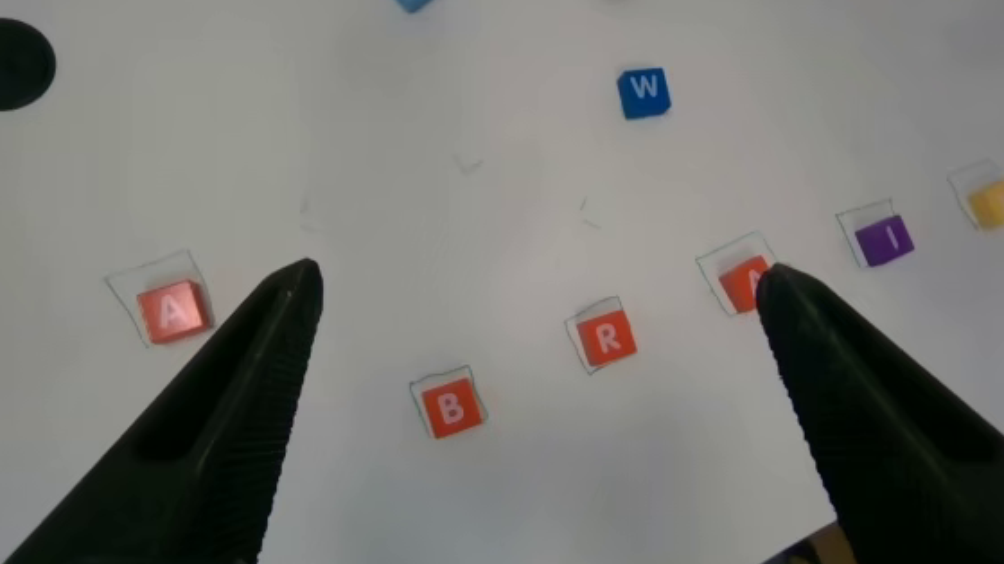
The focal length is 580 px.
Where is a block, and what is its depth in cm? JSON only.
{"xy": [171, 304], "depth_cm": 33.0}
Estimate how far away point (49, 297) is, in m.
0.334
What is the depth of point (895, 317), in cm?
43.1
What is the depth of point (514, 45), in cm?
40.4
